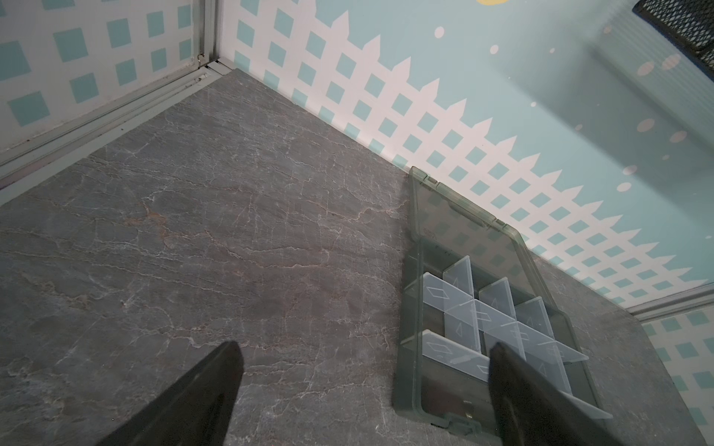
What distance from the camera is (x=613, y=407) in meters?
0.417

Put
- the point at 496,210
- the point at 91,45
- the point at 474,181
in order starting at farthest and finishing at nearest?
the point at 496,210
the point at 474,181
the point at 91,45

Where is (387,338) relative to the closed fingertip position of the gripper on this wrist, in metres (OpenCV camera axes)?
(0.031, 0.085, 0.200)

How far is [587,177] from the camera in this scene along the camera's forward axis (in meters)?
0.495

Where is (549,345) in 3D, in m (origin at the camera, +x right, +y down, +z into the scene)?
(0.261, 0.169, 0.345)

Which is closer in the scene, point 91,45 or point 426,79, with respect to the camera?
point 91,45

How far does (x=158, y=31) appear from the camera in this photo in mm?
370

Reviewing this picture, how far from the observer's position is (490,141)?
1.592ft

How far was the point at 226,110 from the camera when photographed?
1.229 ft

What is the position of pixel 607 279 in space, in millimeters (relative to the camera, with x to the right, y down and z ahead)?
(643, 158, 651)

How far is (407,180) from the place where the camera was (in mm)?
502

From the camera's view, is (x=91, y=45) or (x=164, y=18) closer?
(x=91, y=45)

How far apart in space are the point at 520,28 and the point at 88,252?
57.6 centimetres

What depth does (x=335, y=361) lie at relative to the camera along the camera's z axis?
0.832 ft

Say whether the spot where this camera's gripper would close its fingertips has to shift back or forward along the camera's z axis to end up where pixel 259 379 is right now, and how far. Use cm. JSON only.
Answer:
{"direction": "forward", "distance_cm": 12.3}

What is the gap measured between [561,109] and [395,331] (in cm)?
44.7

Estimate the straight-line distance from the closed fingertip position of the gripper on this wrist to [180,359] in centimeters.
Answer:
19.0

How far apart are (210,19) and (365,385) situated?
568 millimetres

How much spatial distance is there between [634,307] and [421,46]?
2.847 feet

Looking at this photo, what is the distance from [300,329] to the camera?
25.5cm

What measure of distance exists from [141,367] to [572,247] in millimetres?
802

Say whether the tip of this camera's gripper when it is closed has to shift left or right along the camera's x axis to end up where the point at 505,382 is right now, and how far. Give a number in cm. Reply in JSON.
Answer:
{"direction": "right", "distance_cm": 4.6}

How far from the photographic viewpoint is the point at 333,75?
46.1cm

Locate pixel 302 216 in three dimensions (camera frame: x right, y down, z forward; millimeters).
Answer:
(-79, 1, 334)

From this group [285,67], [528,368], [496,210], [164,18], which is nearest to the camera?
[528,368]

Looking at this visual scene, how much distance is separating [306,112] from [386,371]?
1.368 feet
